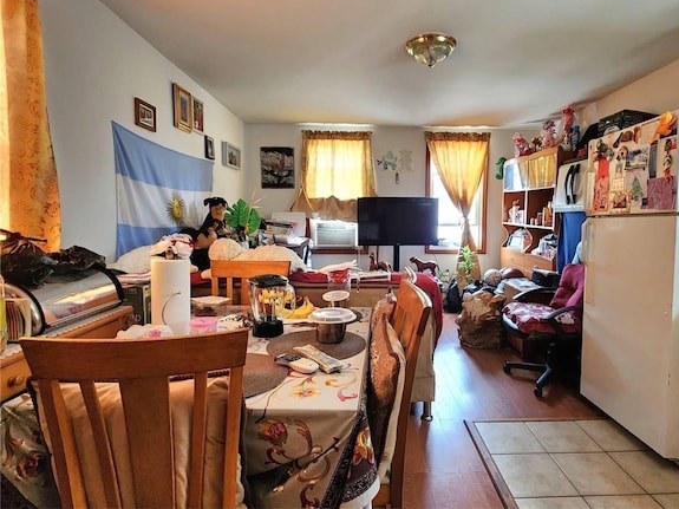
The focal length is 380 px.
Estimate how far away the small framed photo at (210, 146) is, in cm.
364.6
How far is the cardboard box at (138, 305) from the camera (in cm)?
162.3
